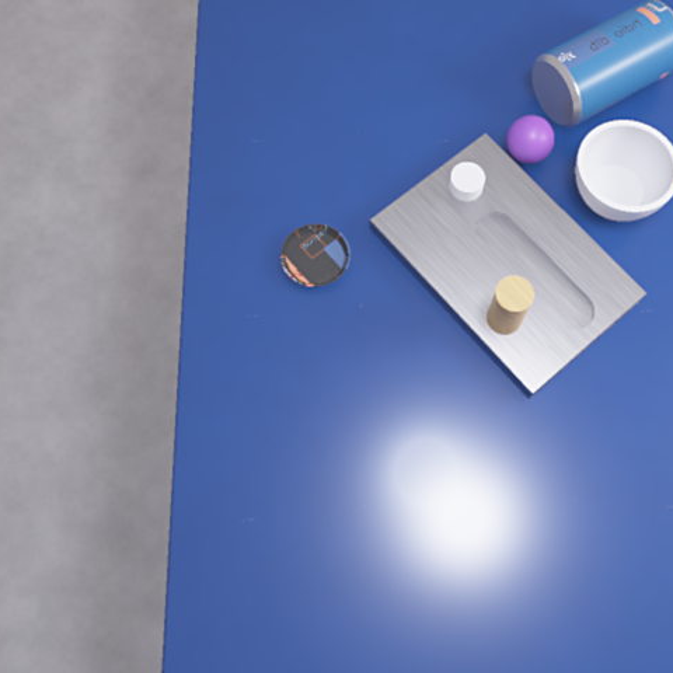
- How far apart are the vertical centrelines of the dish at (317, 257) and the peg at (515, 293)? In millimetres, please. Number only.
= 161
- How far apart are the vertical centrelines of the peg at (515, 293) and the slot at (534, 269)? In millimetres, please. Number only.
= 50
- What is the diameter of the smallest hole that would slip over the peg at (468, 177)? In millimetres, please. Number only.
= 28
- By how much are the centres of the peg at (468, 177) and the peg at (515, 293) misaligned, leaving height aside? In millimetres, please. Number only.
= 120
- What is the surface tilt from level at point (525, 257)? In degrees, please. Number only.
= 0
